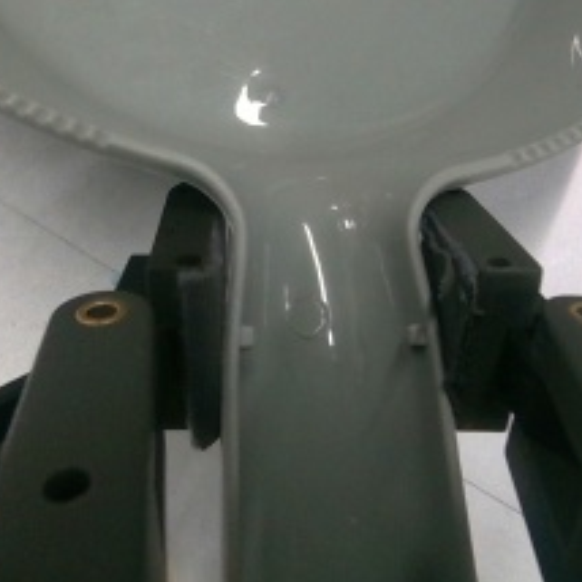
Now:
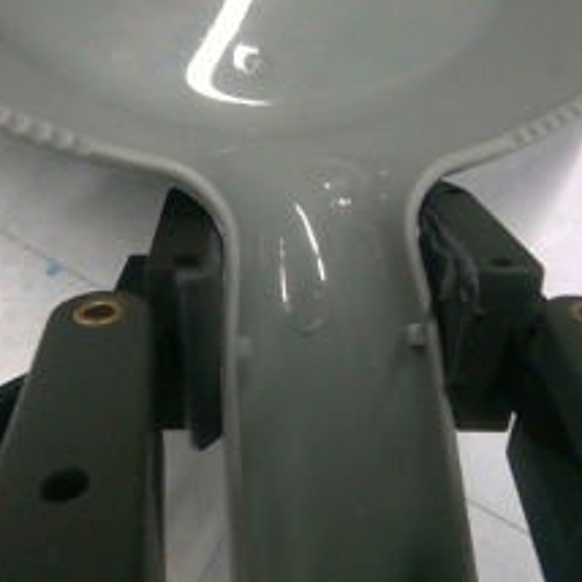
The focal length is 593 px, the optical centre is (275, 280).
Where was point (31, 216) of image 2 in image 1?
[100, 233]
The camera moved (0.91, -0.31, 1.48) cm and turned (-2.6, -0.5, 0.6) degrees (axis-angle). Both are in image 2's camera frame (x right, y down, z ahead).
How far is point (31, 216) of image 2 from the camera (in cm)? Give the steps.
Match in image 1: (100, 233)
Lens distortion: small
Corrected for the turn = (100, 233) rotated by (2.6, 0.5, -0.6) degrees = (104, 208)
Parallax in x = 104 - 31 = 73 px
Pixels from centre = 104 - 275 = -171 px
Depth = (focal length · move right - pixels from centre · move ahead) / parallax = (593 · 0.91 - (-171) · 1.48) / 73 = (539.63 - (-253.08)) / 73 = 792.71 / 73 = 10.9 cm
